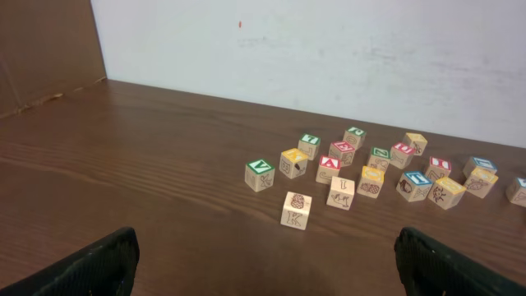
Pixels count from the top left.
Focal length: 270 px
Question: Does the wooden block seen at (340, 197) have a width below 2.3 inches? Return a boolean.
Answer: true

Question: In the robot's view, is the pale pineapple block seen at (371, 179) narrower than 3 inches? Return a boolean.
Answer: true

Question: Holding the camera still, in which sideways direction must the pale pineapple block seen at (371, 179) be moved to be centred in the image?
Answer: left

Question: Considering the location of the pale pineapple block seen at (371, 179), what displacement along the camera's left/right, up/down and forward/back would the wooden block seen at (340, 197) need to reach it? [inches]
Answer: right by 1.9, up by 0.8, forward by 0.8

